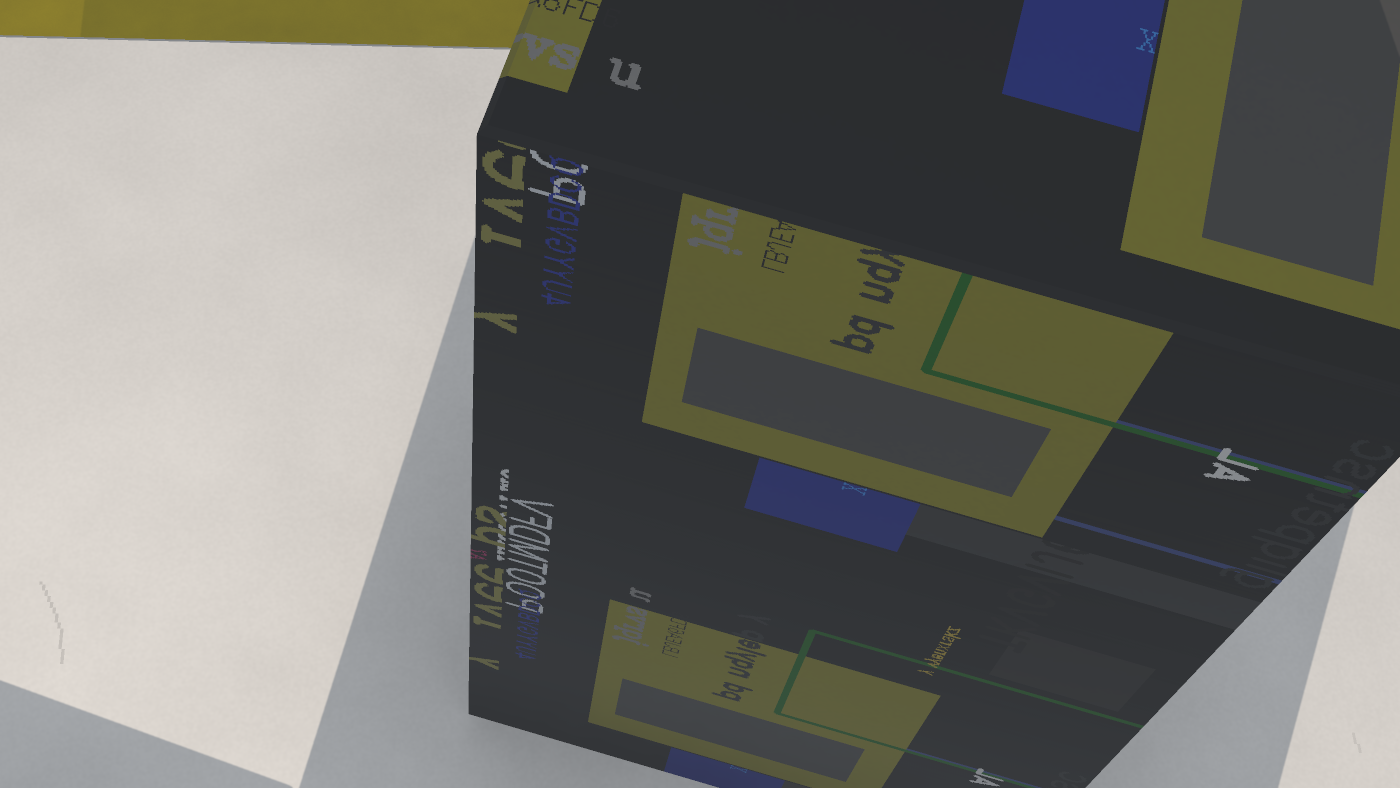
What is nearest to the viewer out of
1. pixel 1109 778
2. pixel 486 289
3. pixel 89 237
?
pixel 486 289

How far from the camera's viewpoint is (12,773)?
31.7 centimetres

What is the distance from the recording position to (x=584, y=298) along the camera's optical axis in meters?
0.204

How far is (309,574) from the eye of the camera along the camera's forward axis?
338 mm

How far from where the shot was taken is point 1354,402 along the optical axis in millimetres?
184

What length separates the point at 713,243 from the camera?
0.621 feet

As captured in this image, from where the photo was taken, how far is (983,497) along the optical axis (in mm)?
218

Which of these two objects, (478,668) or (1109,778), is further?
(1109,778)

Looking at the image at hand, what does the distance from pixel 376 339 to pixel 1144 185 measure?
0.654 feet

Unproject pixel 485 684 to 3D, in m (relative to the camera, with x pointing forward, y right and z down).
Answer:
(0.314, -0.034, 0.046)

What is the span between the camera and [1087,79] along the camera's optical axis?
0.193 meters

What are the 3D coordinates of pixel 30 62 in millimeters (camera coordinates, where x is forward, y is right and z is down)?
(380, -127, -63)

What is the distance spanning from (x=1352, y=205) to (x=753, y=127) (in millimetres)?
57

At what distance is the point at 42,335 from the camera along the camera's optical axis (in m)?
0.354

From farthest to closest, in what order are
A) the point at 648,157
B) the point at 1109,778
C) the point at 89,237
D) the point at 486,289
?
the point at 89,237, the point at 1109,778, the point at 486,289, the point at 648,157

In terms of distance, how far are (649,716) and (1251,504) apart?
0.127m

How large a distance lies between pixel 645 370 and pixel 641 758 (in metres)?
0.127

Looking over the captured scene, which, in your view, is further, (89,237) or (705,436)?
(89,237)

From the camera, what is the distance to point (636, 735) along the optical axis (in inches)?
12.45

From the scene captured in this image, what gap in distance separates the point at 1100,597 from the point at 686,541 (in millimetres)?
51

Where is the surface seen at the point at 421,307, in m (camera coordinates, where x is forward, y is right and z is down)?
(0.364, -0.051, -0.016)

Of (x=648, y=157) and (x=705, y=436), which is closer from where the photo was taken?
(x=648, y=157)

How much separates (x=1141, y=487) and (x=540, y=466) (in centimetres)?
7.3
